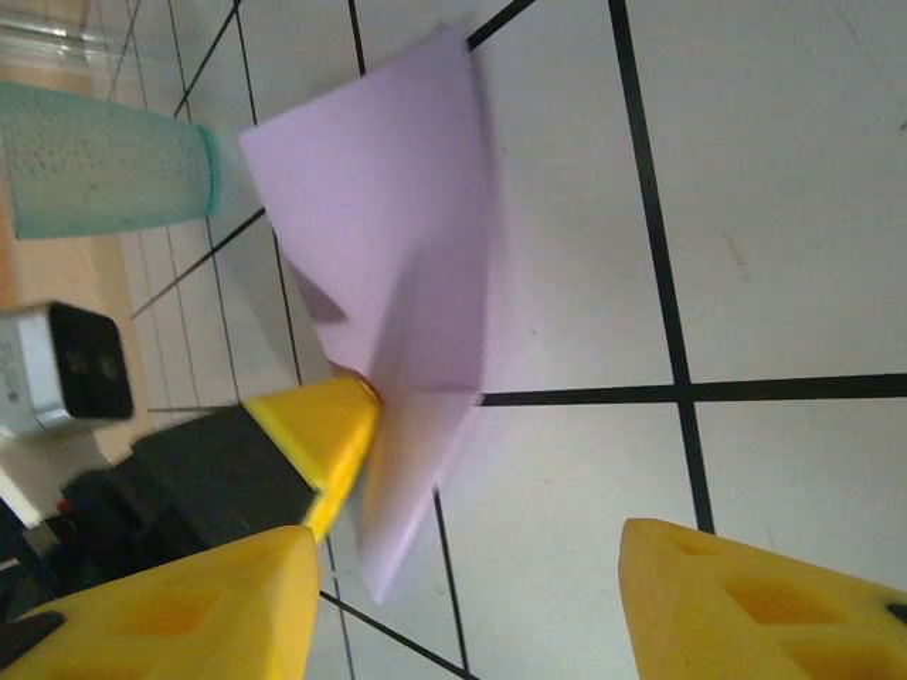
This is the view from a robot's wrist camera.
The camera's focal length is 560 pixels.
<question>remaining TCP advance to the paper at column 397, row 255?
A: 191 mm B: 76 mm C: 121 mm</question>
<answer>C: 121 mm</answer>
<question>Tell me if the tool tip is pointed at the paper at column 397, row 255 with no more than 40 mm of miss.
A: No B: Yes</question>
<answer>B: Yes</answer>
